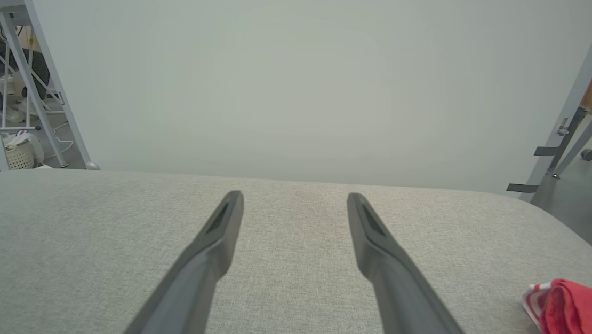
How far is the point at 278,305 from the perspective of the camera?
219mm

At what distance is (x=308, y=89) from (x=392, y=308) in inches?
19.24

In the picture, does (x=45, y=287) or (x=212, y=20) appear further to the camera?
(x=212, y=20)

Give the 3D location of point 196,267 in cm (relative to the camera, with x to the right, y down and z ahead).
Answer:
(-2.8, 2.8, 7.0)

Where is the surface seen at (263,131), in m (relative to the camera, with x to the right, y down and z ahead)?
(-0.070, -0.077, 0.566)

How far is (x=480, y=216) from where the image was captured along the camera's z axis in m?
0.358

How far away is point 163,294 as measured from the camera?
0.061 m

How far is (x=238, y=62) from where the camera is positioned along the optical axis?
51.0 centimetres

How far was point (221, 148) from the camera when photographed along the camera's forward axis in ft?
1.962

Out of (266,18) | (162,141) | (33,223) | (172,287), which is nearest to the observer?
(172,287)

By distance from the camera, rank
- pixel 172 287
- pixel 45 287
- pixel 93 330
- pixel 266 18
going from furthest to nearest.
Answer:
pixel 266 18 → pixel 45 287 → pixel 93 330 → pixel 172 287

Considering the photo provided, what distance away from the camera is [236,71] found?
517mm

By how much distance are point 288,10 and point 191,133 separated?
1.072 feet

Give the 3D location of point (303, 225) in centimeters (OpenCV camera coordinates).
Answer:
(0.9, 7.1, 31.5)

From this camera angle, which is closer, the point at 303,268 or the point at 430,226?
the point at 303,268

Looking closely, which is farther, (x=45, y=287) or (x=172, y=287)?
(x=45, y=287)

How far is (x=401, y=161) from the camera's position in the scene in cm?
56.5

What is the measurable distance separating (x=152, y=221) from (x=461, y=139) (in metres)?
0.568

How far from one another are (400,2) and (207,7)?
33.6cm

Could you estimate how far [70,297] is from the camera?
21.9 cm

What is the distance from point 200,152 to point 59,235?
0.341 meters

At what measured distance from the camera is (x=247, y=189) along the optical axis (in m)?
0.390

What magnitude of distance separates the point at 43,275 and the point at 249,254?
0.208m
